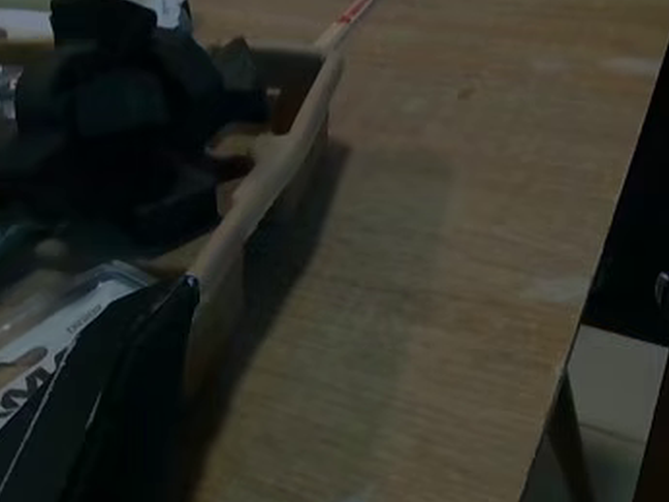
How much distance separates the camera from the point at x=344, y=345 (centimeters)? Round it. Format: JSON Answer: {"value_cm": 28}
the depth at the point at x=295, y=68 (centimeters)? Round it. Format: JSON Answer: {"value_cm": 36}
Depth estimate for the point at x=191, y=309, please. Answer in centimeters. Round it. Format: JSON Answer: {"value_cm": 11}
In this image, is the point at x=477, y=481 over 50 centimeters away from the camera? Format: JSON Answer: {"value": false}
